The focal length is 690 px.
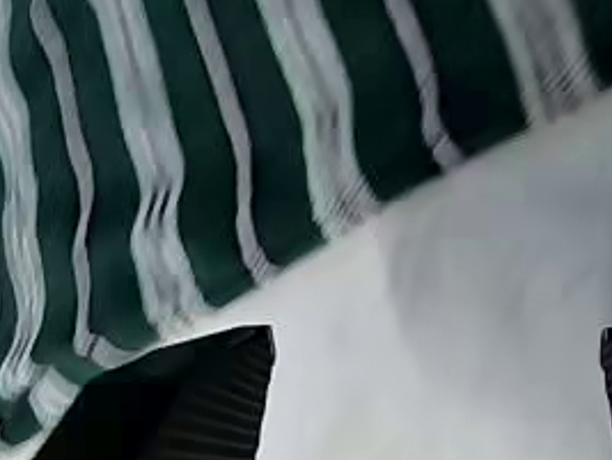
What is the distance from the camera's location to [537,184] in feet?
0.406

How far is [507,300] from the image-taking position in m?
0.125

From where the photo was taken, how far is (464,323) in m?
0.129

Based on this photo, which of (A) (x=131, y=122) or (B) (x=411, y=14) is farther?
(A) (x=131, y=122)

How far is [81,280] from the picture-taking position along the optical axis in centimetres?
18.5

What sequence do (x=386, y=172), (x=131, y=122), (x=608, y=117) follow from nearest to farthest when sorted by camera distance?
(x=608, y=117), (x=386, y=172), (x=131, y=122)

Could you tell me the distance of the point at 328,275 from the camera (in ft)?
0.482

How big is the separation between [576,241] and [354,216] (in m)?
0.046

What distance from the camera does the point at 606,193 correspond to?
116 millimetres

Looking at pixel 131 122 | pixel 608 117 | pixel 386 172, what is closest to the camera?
pixel 608 117

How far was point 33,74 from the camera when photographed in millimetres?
214

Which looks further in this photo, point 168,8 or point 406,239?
point 168,8

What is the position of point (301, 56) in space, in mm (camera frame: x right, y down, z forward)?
(0, -36, 153)

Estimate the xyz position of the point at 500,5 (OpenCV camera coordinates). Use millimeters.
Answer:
(35, -41, 126)

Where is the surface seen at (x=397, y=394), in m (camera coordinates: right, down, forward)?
(0.018, 0.033, 0.135)

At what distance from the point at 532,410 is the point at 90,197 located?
0.122 metres

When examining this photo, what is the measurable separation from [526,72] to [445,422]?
2.65 inches

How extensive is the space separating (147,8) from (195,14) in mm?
18

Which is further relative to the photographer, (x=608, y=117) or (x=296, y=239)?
(x=296, y=239)

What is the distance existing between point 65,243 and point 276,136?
0.069 m

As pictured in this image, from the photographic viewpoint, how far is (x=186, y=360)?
0.262ft

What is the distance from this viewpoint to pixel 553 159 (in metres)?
0.123

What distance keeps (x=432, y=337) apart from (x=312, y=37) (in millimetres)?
67
